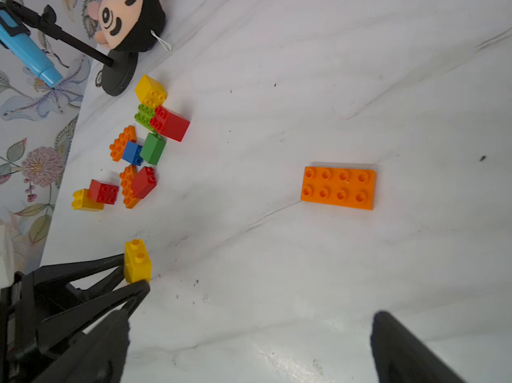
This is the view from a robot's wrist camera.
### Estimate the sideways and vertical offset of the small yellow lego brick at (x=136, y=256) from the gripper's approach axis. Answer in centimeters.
left: 9.8 cm, down: 7.5 cm

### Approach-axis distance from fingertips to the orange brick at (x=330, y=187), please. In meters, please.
0.158 m

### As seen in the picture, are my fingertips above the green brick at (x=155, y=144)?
no

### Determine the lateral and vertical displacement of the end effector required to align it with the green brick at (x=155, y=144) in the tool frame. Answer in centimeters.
left: 14.4 cm, down: 5.8 cm

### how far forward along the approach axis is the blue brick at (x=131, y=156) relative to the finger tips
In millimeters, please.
350 mm

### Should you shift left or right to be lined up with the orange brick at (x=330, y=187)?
right

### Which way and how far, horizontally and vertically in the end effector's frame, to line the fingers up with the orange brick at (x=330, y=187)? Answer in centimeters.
right: 7.2 cm, down: 3.2 cm

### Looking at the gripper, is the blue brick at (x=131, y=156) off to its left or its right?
left

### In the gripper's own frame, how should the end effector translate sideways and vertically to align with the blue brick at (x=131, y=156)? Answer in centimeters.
left: 19.5 cm, down: 8.6 cm

